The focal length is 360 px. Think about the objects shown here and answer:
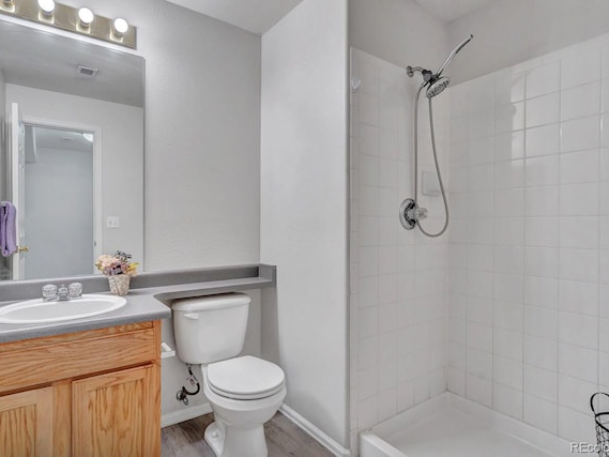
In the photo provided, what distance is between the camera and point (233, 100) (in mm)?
2301

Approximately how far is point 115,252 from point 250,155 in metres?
1.01

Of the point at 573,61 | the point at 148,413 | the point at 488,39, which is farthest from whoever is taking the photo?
the point at 488,39

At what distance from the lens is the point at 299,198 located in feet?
6.89

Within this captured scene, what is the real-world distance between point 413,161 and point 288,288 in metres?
1.05

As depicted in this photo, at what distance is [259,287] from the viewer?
2233 mm

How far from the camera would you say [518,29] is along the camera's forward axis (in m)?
1.99

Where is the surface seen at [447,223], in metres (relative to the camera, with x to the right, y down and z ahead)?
(0.86, -0.03, 2.18)

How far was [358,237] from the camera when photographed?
1853 mm

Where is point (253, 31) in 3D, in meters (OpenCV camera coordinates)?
(-0.34, -1.29, 2.35)

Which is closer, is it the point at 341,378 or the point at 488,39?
the point at 341,378

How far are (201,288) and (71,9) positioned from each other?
157 cm

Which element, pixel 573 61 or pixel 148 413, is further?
pixel 573 61

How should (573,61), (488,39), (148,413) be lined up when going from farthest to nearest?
(488,39) → (573,61) → (148,413)

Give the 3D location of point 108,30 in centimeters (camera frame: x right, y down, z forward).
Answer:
(-104, -105, 189)

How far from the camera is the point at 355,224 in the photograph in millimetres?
1839

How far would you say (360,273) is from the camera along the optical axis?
1874 mm

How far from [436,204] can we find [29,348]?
2129 millimetres

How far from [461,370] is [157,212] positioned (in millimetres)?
2060

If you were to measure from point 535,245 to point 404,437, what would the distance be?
48.8 inches

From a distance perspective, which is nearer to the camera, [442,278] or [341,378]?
[341,378]

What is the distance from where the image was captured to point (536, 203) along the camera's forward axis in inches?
75.0

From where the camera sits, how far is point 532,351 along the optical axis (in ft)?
6.29
